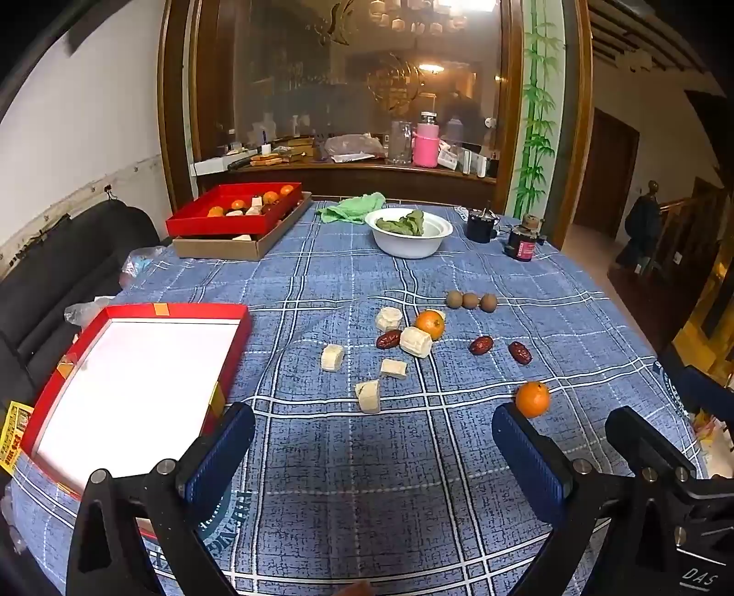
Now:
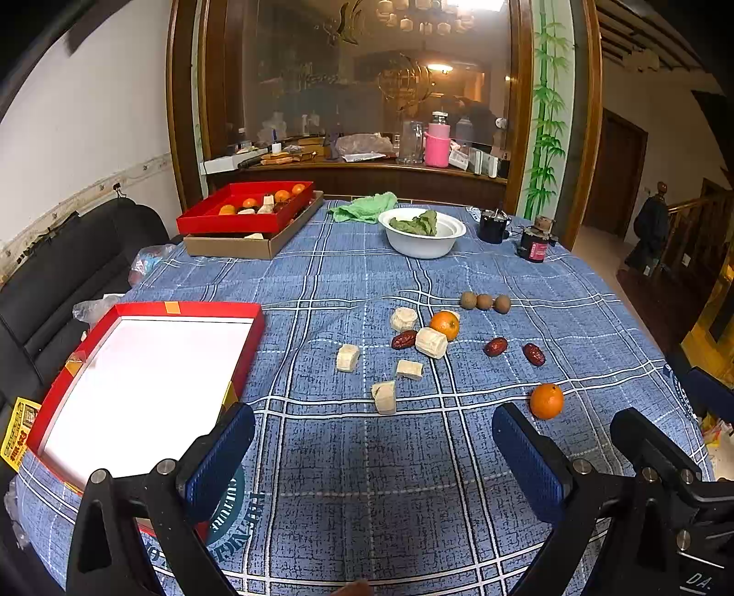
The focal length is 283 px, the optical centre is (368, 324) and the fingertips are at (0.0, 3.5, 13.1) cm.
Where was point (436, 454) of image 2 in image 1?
[421, 452]
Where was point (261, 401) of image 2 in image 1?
[247, 401]
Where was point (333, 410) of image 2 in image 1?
[318, 409]
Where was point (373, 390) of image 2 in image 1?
[357, 390]
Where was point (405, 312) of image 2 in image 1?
[390, 312]
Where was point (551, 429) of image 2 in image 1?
[537, 427]
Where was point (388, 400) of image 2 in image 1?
[372, 399]
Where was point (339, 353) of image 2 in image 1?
[323, 353]
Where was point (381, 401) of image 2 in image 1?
[365, 400]
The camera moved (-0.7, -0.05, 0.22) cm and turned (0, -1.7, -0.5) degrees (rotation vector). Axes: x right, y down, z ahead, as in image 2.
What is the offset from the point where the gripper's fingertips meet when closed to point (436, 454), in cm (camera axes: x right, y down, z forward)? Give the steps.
In image 1: (421, 452)
Lens distortion: too large to triangulate
Depth ≈ 20.6 cm
Right of the camera ≈ 5.4 cm
Down from the camera ≈ 10.4 cm
From the fingertips = (right, down, depth) - fingertips = (5.4, 10.4, 20.6) - (0.0, 3.5, 13.1) = (5.4, 6.9, 7.5) cm
If I closed now, would that point be between the fingertips? no
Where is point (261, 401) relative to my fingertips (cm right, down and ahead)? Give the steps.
In image 1: (247, 401)
Lens distortion: small
With the camera's turn undone = (247, 401) rotated by (0, 1.7, 0.5) degrees = (256, 399)
Shift in x = 256 - 261 = -5 px, too small to triangulate
Depth ≈ 23.0 cm
Right of the camera ≈ -9.5 cm
Down from the camera ≈ 6.7 cm
From the fingertips = (right, down, depth) - fingertips = (-9.5, 6.7, 23.0) - (0.0, 3.5, 13.1) = (-9.5, 3.2, 9.9) cm
If I closed now, would that point be between the fingertips? no
